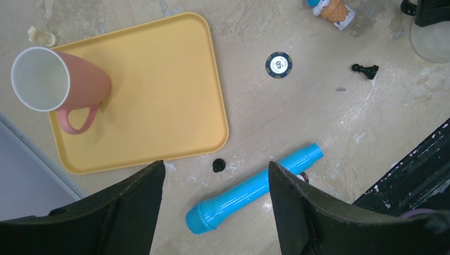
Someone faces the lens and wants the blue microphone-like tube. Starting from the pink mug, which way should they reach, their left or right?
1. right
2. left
2. left

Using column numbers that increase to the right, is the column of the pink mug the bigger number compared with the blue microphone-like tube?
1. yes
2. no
2. no

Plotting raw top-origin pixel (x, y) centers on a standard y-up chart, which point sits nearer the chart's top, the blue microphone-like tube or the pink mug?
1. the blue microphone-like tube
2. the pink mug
1. the blue microphone-like tube

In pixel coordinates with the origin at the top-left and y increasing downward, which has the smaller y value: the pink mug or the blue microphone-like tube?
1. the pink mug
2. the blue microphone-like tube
1. the pink mug

